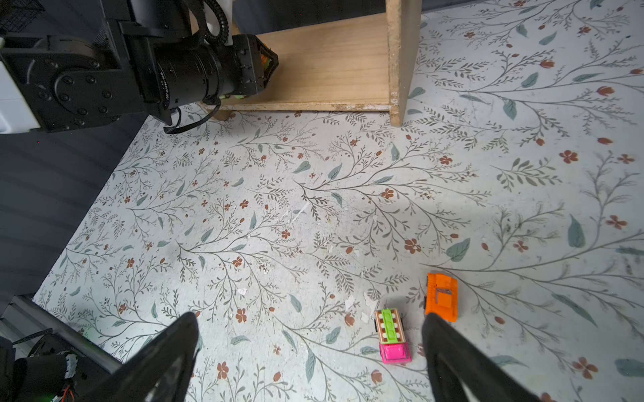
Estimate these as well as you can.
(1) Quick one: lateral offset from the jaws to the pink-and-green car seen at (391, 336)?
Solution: 84 mm to the right
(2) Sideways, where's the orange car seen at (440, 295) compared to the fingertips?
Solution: 132 mm to the right
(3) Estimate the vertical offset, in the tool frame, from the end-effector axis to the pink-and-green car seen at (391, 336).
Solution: 132 mm down
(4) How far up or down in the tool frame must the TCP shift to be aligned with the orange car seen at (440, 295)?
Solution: 98 mm down
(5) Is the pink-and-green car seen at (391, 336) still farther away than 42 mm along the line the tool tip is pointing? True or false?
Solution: True
